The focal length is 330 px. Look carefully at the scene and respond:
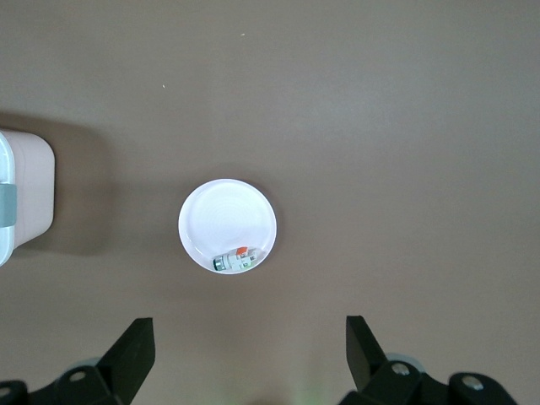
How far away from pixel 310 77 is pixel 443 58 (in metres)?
0.232

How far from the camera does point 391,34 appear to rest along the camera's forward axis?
1.823 feet

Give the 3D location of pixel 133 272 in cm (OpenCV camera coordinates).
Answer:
(-27.8, 13.7, 65.4)

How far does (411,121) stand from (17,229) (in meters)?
0.688

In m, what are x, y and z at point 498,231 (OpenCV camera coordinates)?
(0.429, 0.053, 0.613)

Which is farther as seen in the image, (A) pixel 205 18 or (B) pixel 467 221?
(B) pixel 467 221

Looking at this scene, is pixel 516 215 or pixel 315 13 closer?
pixel 315 13

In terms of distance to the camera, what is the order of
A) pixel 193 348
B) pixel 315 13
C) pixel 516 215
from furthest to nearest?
1. pixel 193 348
2. pixel 516 215
3. pixel 315 13

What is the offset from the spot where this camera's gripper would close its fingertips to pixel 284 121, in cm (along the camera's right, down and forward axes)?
(3.4, -20.9, 42.6)

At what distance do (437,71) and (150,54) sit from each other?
0.505 metres

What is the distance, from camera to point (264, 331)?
2.193ft

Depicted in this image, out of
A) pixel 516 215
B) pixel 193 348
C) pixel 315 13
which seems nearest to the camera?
pixel 315 13

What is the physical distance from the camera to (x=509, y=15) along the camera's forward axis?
543 millimetres

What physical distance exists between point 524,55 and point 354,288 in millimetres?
507

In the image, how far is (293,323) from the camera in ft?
2.176

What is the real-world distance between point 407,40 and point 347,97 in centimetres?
13.7

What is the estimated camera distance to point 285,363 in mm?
681

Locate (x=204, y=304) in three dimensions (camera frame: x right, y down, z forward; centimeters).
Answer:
(-13.6, 20.4, 66.1)

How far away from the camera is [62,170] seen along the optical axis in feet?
2.034

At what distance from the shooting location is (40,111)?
0.601 metres

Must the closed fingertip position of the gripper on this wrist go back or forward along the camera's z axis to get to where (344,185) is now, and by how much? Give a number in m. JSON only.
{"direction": "forward", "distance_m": 0.443}

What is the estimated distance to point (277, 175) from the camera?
1.996 feet

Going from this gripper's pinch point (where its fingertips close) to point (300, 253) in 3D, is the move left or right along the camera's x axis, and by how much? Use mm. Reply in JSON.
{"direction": "right", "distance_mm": 67}

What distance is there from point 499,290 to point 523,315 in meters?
0.073

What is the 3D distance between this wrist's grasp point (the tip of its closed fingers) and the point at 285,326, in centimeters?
53.8

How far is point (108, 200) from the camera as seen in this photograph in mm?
628

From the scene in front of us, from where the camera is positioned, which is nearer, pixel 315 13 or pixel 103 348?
pixel 315 13
